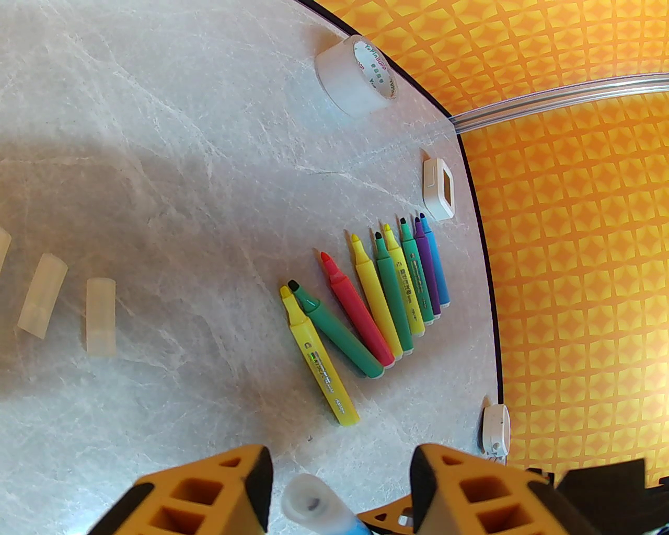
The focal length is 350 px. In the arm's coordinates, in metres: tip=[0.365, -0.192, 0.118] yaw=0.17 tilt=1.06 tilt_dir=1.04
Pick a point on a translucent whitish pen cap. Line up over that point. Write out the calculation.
Translucent whitish pen cap: at (101, 290)
Where the gripper would land: (159, 404)
Gap right in the picture ≈ -0.038 m
Gap up in the picture ≈ 0.053 m
Picture right, in the arm's axes = (cos(yaw), sin(yaw)) = (cos(0.17), sin(0.17)) = (0.986, 0.169)
Picture up, in the arm's axes = (-sin(yaw), cos(yaw)) = (-0.169, 0.986)
Move = gap right · picture right + gap up · picture up = -0.038 · (0.986, 0.169) + 0.053 · (-0.169, 0.986) = (-0.046, 0.046) m
New position = tip + move = (0.365, -0.192) + (-0.046, 0.046) = (0.319, -0.146) m
Distance to move = √((-0.046)² + 0.046²) = 0.065 m
Lined up to begin with (within 0.02 m)? 0.065 ≥ 0.02, so no
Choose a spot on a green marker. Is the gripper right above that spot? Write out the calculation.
Green marker: at (314, 309)
Where the gripper would land: (159, 404)
Gap right in the picture ≈ 0.105 m
Gap up in the picture ≈ 0.063 m
Picture right, in the arm's axes = (cos(yaw), sin(yaw)) = (cos(0.17), sin(0.17)) = (0.986, 0.169)
Picture up, in the arm's axes = (-sin(yaw), cos(yaw)) = (-0.169, 0.986)
Move = gap right · picture right + gap up · picture up = 0.105 · (0.986, 0.169) + 0.063 · (-0.169, 0.986) = (0.093, 0.080) m
New position = tip + move = (0.365, -0.192) + (0.093, 0.080) = (0.458, -0.112) m
Distance to move = √(0.093² + 0.080²) = 0.123 m
Lined up (within 0.02 m)? 0.123 ≥ 0.02, so no
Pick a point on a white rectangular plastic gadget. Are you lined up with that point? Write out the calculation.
White rectangular plastic gadget: at (437, 177)
Where the gripper would land: (159, 404)
Gap right in the picture ≈ 0.328 m
Gap up in the picture ≈ 0.269 m
Picture right, in the arm's axes = (cos(yaw), sin(yaw)) = (cos(0.17), sin(0.17)) = (0.986, 0.169)
Picture up, in the arm's axes = (-sin(yaw), cos(yaw)) = (-0.169, 0.986)
Move = gap right · picture right + gap up · picture up = 0.328 · (0.986, 0.169) + 0.269 · (-0.169, 0.986) = (0.278, 0.321) m
New position = tip + move = (0.365, -0.192) + (0.278, 0.321) = (0.643, 0.129) m
Distance to move = √(0.278² + 0.321²) = 0.425 m
Lined up (within 0.02 m)? 0.425 ≥ 0.02, so no
